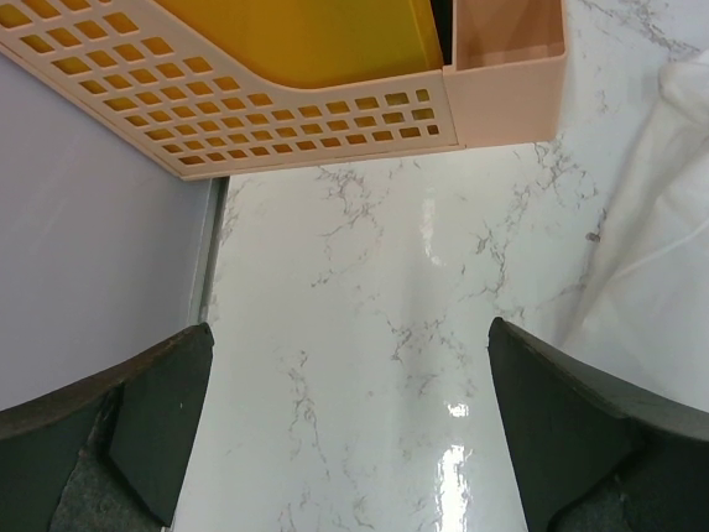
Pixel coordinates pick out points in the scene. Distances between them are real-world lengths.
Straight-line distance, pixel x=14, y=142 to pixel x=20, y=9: 8.2 centimetres.
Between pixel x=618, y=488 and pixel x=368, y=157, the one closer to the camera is pixel x=618, y=488.
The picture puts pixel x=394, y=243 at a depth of 36.4 centimetres.
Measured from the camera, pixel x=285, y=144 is 38.0 centimetres away.
